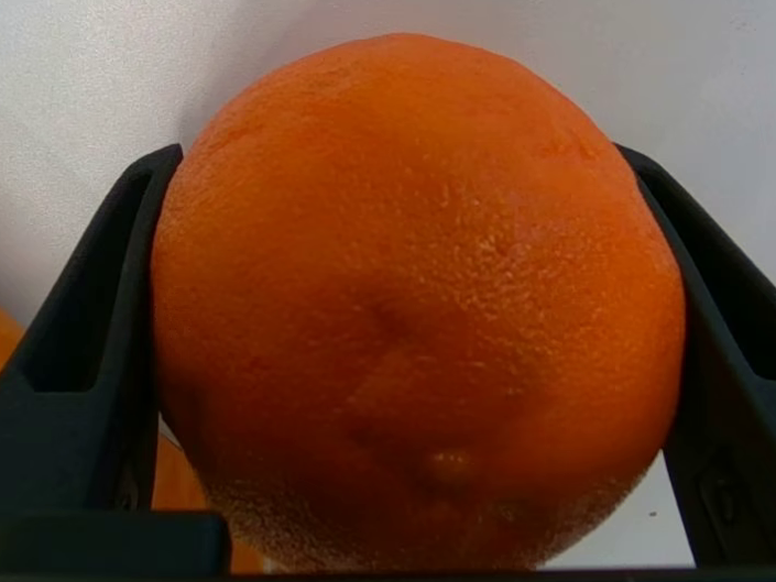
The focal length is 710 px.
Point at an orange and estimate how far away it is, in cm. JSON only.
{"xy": [418, 303], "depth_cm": 7.4}
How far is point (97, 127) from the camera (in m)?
0.132
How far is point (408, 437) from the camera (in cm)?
7.3
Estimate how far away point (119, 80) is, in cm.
12.9
